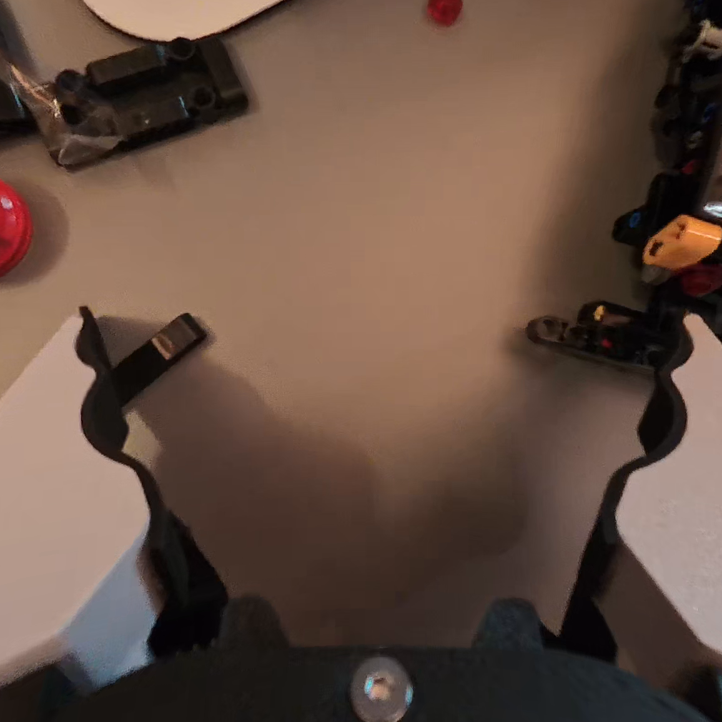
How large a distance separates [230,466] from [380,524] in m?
0.045

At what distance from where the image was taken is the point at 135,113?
0.143 metres

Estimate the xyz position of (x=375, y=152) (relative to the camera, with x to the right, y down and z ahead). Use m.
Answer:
(0.005, -0.066, 0.155)

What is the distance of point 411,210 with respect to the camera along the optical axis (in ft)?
0.505

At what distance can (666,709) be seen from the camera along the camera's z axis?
0.157ft

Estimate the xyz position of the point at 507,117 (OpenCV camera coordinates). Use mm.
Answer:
(48, -80, 159)

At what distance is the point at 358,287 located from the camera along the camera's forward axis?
0.151 meters

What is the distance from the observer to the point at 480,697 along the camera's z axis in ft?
0.162

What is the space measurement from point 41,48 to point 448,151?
0.125 m

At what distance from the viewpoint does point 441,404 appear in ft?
0.492

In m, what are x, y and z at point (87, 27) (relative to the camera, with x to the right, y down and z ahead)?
(-0.082, -0.100, 0.151)

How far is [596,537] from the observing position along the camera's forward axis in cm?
7.1

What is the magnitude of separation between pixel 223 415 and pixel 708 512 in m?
0.116

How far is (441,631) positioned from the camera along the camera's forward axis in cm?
14.5

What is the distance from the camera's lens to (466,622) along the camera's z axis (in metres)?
0.146
